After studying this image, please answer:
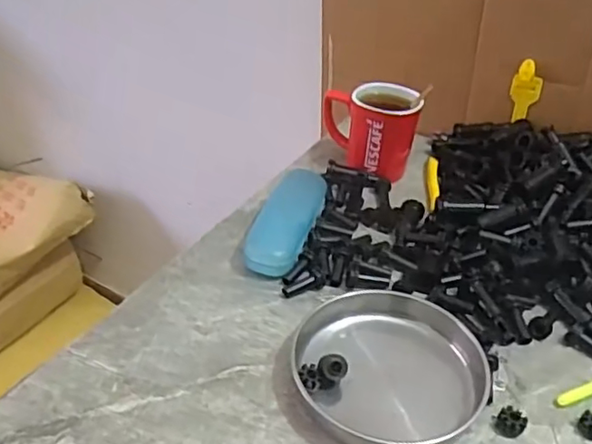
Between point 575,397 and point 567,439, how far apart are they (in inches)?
1.56

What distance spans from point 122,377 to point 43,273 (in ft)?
2.78

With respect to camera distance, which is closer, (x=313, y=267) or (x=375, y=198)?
(x=313, y=267)

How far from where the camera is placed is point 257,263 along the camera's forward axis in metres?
0.54

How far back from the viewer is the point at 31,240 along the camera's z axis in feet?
3.69

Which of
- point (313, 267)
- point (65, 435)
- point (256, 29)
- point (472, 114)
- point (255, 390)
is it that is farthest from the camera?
point (256, 29)

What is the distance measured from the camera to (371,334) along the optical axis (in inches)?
18.15

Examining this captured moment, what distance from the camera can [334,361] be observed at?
0.44 m

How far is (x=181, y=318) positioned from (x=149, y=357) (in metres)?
0.05

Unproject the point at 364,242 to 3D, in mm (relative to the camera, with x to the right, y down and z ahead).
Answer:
(67, 20, 587)

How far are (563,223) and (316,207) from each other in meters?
0.23

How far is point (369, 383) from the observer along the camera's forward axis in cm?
45.9

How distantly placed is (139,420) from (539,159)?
46.6cm

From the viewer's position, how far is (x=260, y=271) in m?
0.54

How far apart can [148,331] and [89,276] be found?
42.66 inches

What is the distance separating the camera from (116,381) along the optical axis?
1.449ft

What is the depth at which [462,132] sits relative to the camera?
742 mm

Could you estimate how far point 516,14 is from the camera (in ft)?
2.19

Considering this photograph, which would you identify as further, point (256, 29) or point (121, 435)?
point (256, 29)

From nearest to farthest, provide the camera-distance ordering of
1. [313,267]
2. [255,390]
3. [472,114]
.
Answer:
[255,390] < [313,267] < [472,114]

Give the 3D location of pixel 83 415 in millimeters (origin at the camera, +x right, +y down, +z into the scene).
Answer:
(-148, 135, 414)

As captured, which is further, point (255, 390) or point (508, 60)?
point (508, 60)

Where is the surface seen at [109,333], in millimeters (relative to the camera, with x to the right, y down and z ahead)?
(-150, 89, 477)
